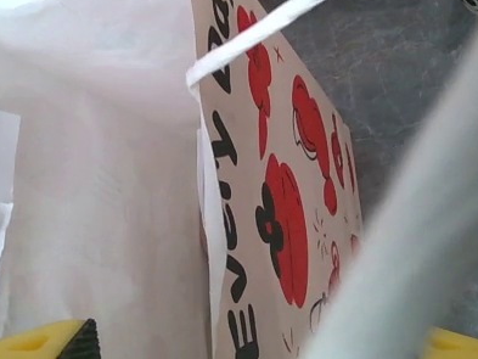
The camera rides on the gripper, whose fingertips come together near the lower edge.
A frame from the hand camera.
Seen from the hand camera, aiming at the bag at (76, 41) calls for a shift up.
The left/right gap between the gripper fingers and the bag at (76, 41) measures 2.5 inches to the left.
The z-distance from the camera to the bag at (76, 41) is 7.5 inches.
